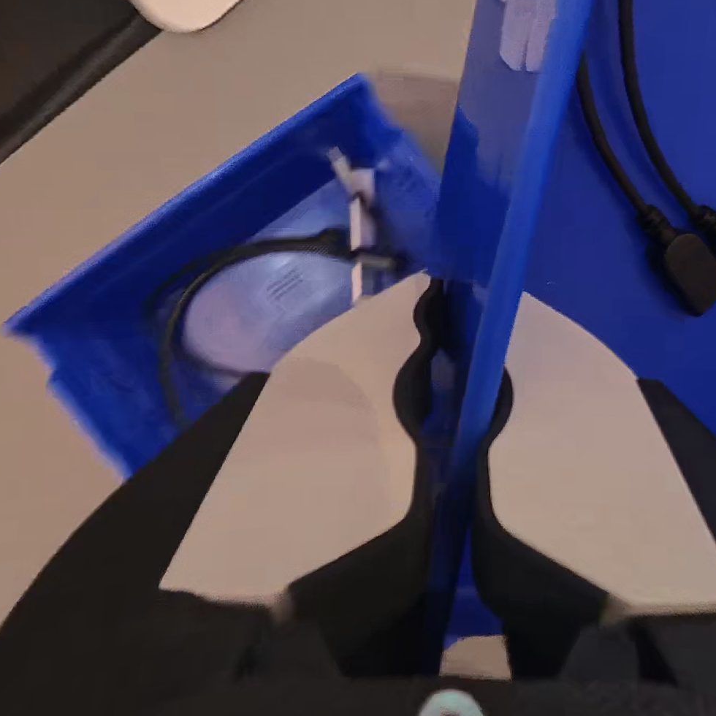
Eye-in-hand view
distance camera to the surface at 326,537	7 cm
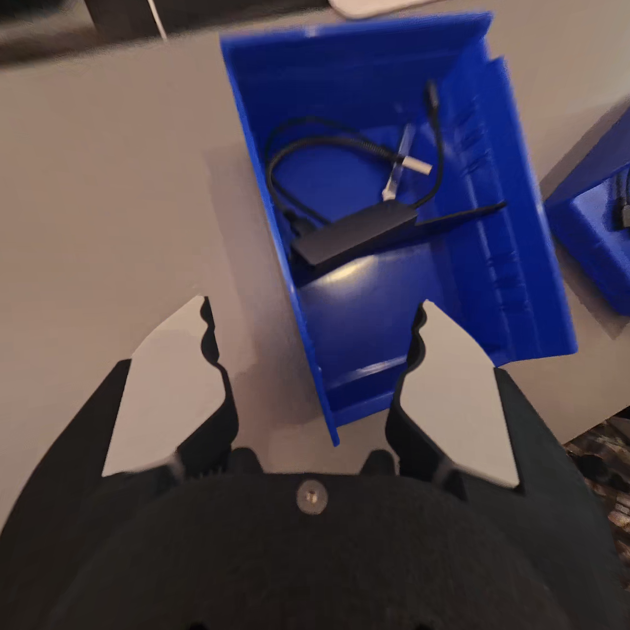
distance camera to the surface at 363,422	29 cm
